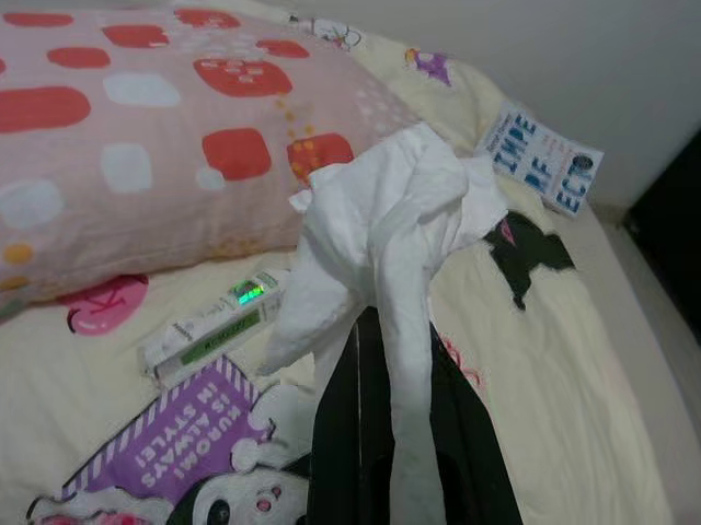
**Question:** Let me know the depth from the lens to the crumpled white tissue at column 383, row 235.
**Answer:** 9.3 cm

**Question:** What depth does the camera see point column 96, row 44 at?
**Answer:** 41.4 cm

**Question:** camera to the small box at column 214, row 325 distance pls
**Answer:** 35.9 cm

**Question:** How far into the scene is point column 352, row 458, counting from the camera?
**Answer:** 6.6 cm

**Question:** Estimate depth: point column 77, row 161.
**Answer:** 33.5 cm

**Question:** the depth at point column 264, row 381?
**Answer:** 37.7 cm

